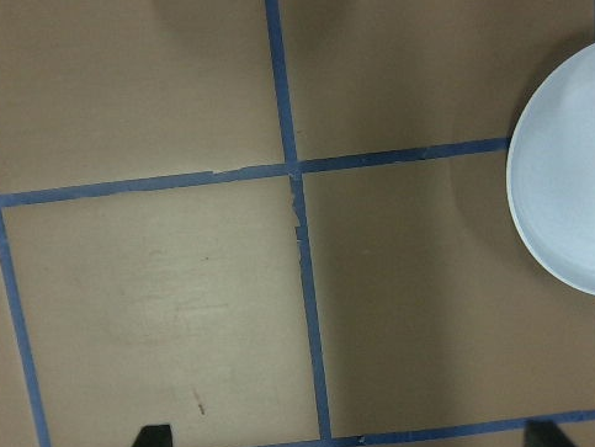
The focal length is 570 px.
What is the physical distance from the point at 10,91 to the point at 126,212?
126mm

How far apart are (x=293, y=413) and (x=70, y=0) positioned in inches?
14.67

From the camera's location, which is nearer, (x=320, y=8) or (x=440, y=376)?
(x=320, y=8)

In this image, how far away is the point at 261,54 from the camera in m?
0.43

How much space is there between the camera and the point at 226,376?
481mm

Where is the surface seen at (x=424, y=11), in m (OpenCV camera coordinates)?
(0.095, -0.159, 0.430)

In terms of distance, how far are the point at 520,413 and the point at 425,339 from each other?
0.354 feet

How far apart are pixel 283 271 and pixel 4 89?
25.8 centimetres

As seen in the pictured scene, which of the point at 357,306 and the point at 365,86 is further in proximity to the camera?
the point at 357,306

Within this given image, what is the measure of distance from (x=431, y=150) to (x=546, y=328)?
17.9cm

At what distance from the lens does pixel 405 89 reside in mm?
440

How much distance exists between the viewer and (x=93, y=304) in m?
0.47

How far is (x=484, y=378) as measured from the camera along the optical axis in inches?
18.98

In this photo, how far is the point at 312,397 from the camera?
485 mm

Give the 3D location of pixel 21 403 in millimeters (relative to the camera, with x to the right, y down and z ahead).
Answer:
(-235, 153, 485)

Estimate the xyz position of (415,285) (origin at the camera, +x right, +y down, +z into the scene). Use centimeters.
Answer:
(9.7, 5.1, 46.8)

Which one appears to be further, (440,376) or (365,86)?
(440,376)

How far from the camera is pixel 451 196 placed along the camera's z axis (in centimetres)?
45.5

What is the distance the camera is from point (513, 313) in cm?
47.2

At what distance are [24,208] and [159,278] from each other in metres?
0.12

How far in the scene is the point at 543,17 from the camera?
0.43m
